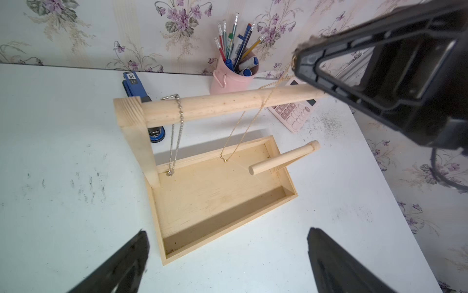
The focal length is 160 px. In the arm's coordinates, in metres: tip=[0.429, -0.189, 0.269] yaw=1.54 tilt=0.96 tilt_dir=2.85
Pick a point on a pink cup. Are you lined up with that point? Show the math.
Pink cup: at (228, 81)
Where the gripper would land if lowered vertically: (185, 230)
Offset right in the image ≈ 0.051 m
Offset up in the image ≈ 0.282 m
Image right, in the arm's axes = (cos(yaw), sin(yaw)) = (cos(1.54), sin(1.54)) = (0.031, 1.000)
Image up, in the arm's axes = (-sin(yaw), cos(yaw)) = (-1.000, 0.031)
Move = offset right × image right + offset up × image up = 0.051 × (0.031, 1.000) + 0.282 × (-1.000, 0.031) = (-0.280, 0.060) m
Goal = tip + move = (0.429, -0.189) + (-0.280, 0.060) = (0.149, -0.129) m
Length of the move = √((-0.280)² + 0.060²) = 0.286 m
Lined up (within 0.02 m)? 0.286 ≥ 0.02, so no
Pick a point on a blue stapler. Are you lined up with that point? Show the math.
Blue stapler: at (134, 88)
Where the gripper would land if lowered vertically: (185, 230)
Offset right in the image ≈ -0.135 m
Offset up in the image ≈ 0.246 m
Image right, in the arm's axes = (cos(yaw), sin(yaw)) = (cos(1.54), sin(1.54)) = (0.031, 1.000)
Image up, in the arm's axes = (-sin(yaw), cos(yaw)) = (-1.000, 0.031)
Move = offset right × image right + offset up × image up = -0.135 × (0.031, 1.000) + 0.246 × (-1.000, 0.031) = (-0.250, -0.127) m
Goal = tip + move = (0.429, -0.189) + (-0.250, -0.127) = (0.179, -0.316) m
Length of the move = √((-0.250)² + (-0.127)²) = 0.280 m
Lined up (within 0.02 m)? 0.280 ≥ 0.02, so no
